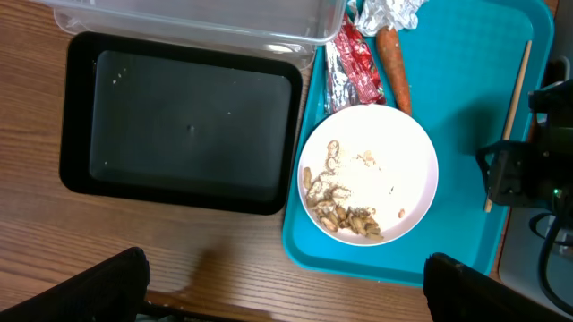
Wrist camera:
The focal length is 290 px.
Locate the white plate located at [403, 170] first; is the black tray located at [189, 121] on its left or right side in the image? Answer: left
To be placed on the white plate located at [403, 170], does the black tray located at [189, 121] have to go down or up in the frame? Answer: down
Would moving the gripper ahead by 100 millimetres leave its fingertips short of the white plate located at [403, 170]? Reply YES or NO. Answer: YES
